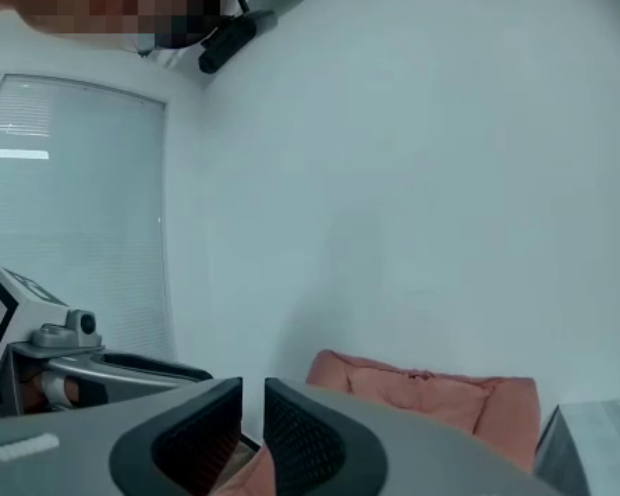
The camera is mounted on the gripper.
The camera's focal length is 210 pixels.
How far back is pixel (226, 211) relative to pixel (300, 230), as seen by the camera in metres? Digits only.
0.236

Determine whether pixel (126, 298) is located at a distance greater than 2 m from the camera.
no

Give the depth of pixel (68, 257) relative to the camera. In metres, please. Digits only.
0.560

Identify the one closer to the camera: pixel (186, 126) or pixel (326, 223).
pixel (326, 223)

Please compute the straight-line distance between pixel (68, 257) and pixel (326, 223). In metres, please. Digits only.
1.142

distance camera pixel (454, 276)
In metres, please. Digits only.
0.556

Give the 3D distance separating pixel (226, 211) and pixel (454, 276). In metres, please. Digits only.
1.015

What is the direct line distance between pixel (186, 126) and pixel (126, 298) in metres? Digits only.
1.194

